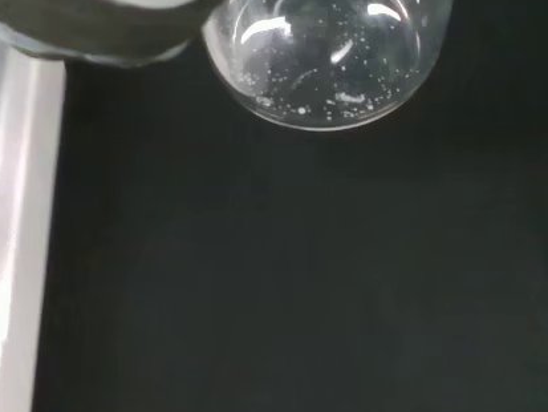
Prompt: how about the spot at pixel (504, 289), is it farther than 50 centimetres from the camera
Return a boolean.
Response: False

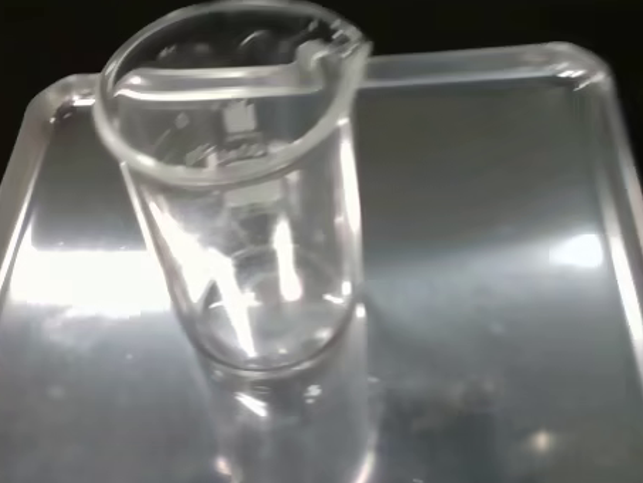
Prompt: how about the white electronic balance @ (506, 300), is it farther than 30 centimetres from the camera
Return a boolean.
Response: False

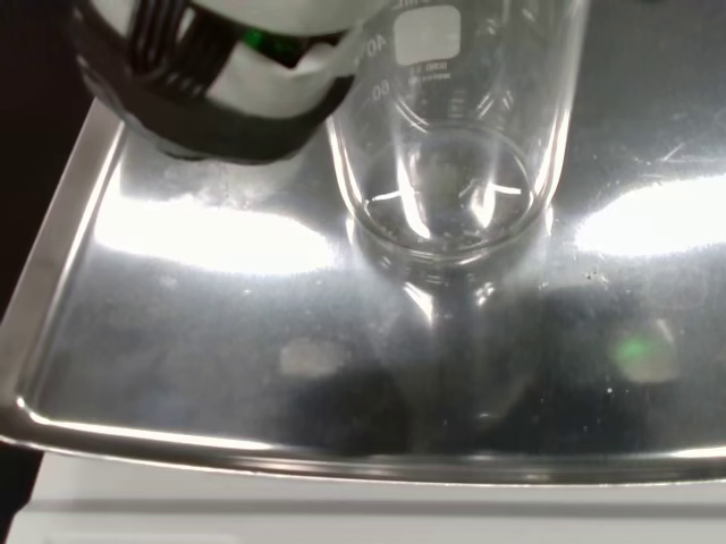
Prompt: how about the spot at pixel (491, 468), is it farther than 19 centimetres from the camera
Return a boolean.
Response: False

